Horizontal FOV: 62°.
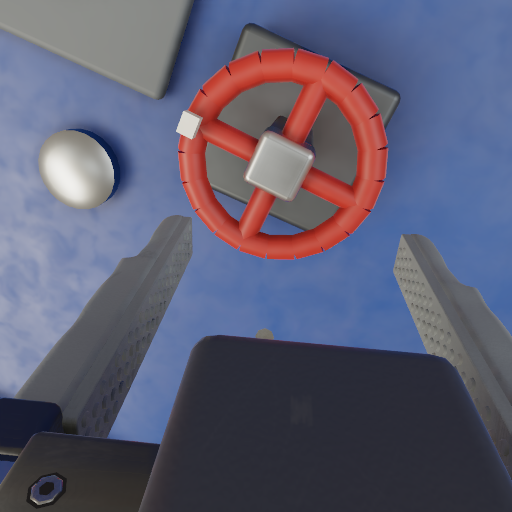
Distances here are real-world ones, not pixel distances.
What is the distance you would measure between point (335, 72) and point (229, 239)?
3.71 inches

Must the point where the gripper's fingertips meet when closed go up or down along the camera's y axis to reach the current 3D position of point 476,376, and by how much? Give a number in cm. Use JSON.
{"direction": "down", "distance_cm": 3.2}

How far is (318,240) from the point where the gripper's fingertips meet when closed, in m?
0.052

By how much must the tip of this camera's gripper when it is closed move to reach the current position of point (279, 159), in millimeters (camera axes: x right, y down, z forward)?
(-4, -40, 30)

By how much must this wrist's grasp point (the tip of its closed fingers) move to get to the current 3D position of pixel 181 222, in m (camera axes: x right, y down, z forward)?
(-0.043, -0.008, -0.008)

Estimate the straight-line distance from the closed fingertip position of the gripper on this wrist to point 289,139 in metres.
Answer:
0.057

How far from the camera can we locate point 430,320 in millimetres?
125

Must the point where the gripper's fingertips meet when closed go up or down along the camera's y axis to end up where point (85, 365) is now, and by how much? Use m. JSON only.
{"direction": "down", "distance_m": 0.028}

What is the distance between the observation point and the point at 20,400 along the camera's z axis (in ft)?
0.252

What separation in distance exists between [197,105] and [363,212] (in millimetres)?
95

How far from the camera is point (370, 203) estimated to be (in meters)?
0.206

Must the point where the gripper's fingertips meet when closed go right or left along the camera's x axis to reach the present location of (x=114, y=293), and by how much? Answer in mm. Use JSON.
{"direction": "left", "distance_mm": 53}

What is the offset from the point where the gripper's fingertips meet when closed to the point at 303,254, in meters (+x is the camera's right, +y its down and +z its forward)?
(0.010, 0.004, 0.053)

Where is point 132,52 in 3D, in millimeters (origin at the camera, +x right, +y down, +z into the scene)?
(-89, -147, 306)

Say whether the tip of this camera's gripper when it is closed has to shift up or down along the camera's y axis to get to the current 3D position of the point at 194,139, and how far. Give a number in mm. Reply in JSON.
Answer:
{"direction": "up", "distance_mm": 51}

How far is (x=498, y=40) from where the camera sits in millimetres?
288

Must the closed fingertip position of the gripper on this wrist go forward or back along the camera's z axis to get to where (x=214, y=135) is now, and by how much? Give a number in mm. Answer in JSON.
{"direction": "forward", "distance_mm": 35}

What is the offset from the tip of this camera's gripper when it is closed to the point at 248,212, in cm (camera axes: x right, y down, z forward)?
(-1.9, -1.8, 4.9)

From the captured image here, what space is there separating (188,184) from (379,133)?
0.095 metres

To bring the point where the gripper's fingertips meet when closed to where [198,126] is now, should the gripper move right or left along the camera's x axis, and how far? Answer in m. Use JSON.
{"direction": "left", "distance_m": 0.042}
